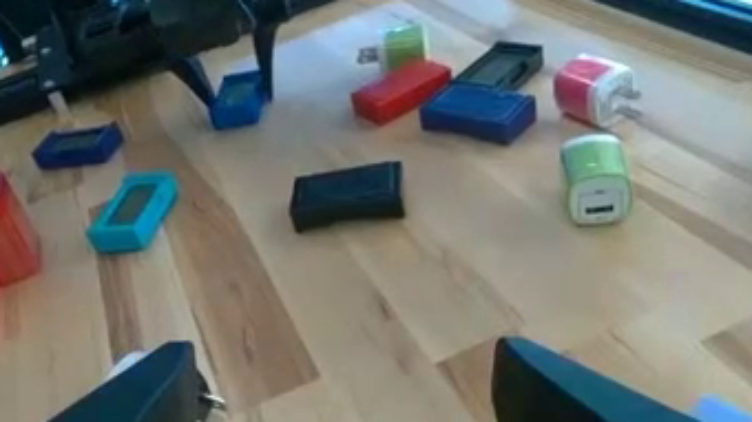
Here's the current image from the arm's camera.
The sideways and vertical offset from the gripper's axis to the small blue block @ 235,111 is 0.052 m to the left and 0.039 m down.
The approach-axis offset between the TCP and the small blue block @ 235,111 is 0.429 m.
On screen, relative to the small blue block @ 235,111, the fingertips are lower.
